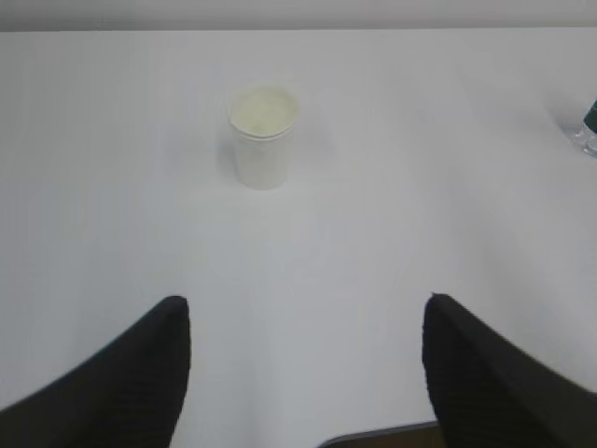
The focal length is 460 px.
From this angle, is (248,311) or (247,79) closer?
(248,311)

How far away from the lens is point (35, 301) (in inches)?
15.15

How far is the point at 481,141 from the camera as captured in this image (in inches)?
21.85

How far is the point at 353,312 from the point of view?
0.40m

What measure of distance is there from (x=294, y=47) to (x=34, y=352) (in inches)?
19.58

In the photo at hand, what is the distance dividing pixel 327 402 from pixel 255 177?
0.22m

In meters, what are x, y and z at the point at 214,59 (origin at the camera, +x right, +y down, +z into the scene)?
(-0.115, -0.203, 0.627)

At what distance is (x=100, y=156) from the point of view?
49.7 centimetres

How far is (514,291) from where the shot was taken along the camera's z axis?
1.379ft

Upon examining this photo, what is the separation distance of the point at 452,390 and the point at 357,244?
0.35m

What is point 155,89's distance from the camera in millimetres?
577

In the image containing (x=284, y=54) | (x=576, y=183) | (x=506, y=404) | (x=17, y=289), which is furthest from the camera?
(x=284, y=54)

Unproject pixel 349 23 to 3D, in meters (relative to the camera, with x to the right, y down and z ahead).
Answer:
(0.080, -0.292, 0.728)

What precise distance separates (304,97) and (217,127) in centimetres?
12.2

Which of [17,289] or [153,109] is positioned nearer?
[17,289]

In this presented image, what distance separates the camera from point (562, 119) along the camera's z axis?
1.948 feet

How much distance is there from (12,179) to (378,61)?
478mm

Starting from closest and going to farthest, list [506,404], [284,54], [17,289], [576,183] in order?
[506,404], [17,289], [576,183], [284,54]

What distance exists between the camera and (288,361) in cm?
36.6

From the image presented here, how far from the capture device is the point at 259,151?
42.7cm

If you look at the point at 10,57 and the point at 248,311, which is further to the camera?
the point at 10,57

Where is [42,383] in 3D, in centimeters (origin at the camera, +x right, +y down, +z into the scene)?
(-19.0, 12.9, 34.4)

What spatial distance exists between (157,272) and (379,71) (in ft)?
1.35
